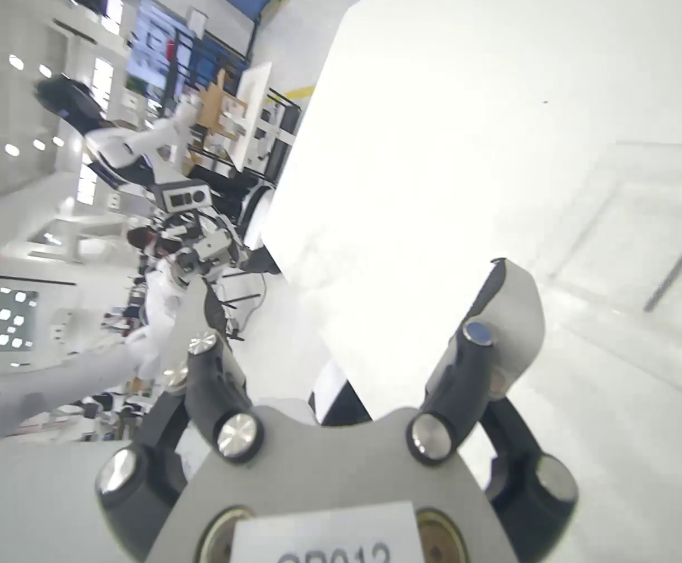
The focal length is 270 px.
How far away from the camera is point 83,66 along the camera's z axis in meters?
3.881

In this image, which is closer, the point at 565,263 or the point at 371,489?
the point at 371,489

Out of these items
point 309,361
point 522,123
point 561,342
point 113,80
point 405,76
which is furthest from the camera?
point 113,80

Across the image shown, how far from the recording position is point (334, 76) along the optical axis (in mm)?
527

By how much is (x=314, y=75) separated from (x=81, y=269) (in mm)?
4756

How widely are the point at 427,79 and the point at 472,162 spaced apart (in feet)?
0.521

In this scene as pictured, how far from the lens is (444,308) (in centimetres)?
25.6

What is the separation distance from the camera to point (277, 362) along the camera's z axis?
2.103 m

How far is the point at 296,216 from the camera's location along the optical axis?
559 millimetres

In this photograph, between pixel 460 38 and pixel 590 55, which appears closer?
pixel 590 55

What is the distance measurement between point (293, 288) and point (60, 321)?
18.846 ft

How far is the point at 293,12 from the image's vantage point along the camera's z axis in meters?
2.801

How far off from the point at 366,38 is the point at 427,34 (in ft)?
0.612

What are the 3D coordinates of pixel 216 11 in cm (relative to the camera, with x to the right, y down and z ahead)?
(-206.7, -447.5, 382.4)

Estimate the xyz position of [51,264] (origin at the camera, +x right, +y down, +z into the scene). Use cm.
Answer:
(-456.1, -27.4, 390.6)

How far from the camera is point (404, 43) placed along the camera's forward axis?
0.361 m

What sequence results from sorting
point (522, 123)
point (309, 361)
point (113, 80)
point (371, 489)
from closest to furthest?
point (371, 489), point (522, 123), point (309, 361), point (113, 80)

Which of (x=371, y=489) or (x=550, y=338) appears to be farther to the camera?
(x=550, y=338)

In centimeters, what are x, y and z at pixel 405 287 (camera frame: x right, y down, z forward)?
(7.8, 0.5, 29.8)

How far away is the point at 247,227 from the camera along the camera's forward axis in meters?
1.914

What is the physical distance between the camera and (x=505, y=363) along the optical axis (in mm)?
72

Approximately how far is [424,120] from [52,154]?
20.596ft

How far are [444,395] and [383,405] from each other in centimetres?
26.1
